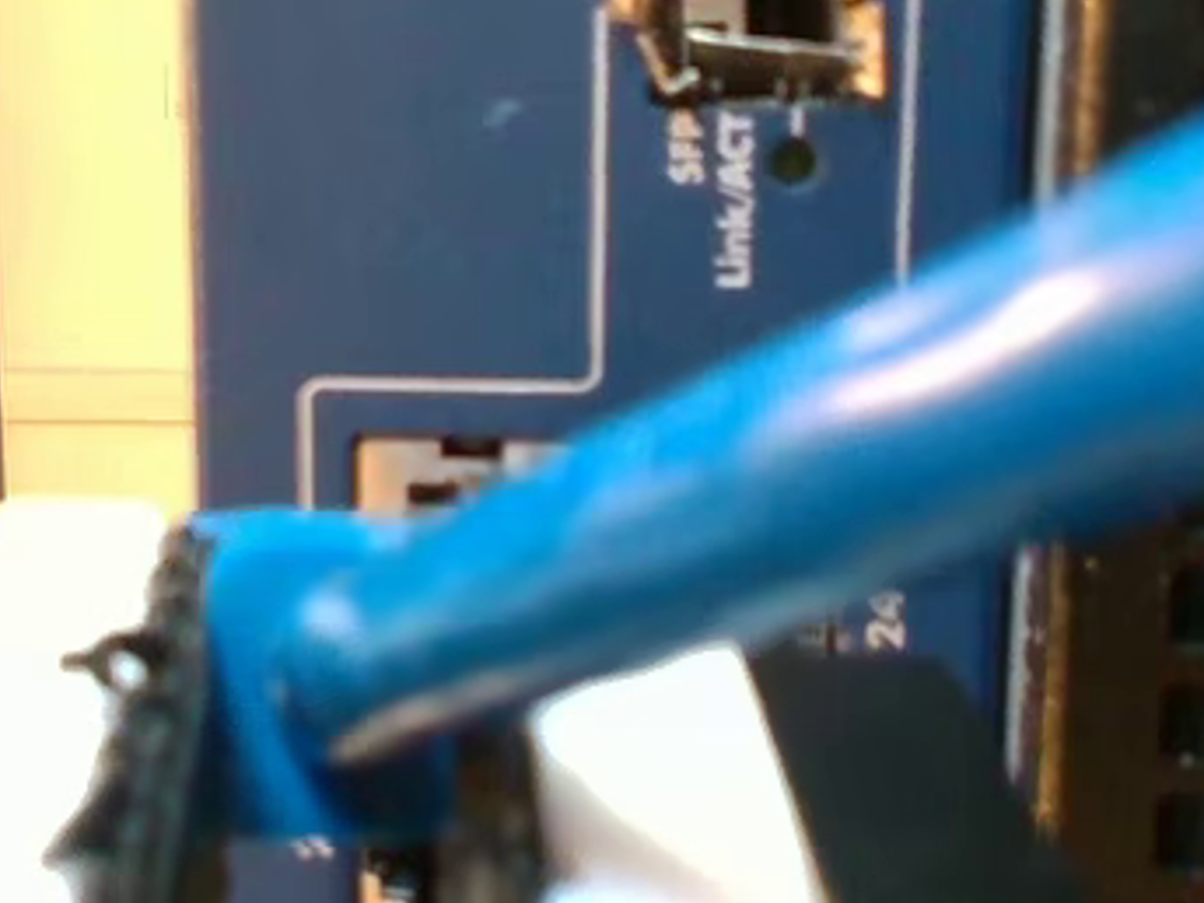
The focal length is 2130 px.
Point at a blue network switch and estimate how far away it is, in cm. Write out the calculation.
Location: (463, 243)
Endpoints: (197, 117), (1030, 117)
Size in the image = 1030 - 197 = 833 px
Physical size ~ 4.3 cm
Distance = focal length * physical size / size in the image = 2130 * 4.3 / 833 = 11.0 cm
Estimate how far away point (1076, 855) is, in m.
0.104
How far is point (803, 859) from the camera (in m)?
0.080
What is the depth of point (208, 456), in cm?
11.7
